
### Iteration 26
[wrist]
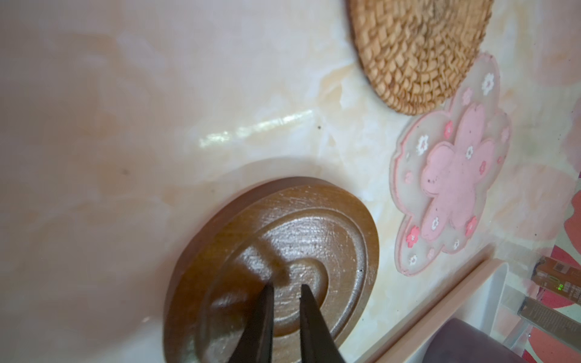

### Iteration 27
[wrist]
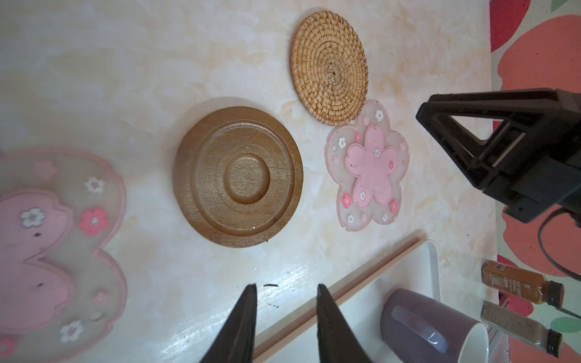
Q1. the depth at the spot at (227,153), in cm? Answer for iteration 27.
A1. 16.4 cm

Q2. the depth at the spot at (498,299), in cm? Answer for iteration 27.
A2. 51.8 cm

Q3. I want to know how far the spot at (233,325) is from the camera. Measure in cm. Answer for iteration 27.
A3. 6.9 cm

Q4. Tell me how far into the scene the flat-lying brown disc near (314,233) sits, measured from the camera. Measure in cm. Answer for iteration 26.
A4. 9.3 cm

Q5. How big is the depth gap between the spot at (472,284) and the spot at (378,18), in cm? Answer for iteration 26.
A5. 12.7 cm

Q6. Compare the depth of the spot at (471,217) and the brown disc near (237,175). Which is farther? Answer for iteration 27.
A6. the spot at (471,217)

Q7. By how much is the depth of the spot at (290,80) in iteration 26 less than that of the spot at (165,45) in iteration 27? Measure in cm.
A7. 6.6 cm

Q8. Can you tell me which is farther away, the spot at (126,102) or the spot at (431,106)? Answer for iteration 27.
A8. the spot at (431,106)

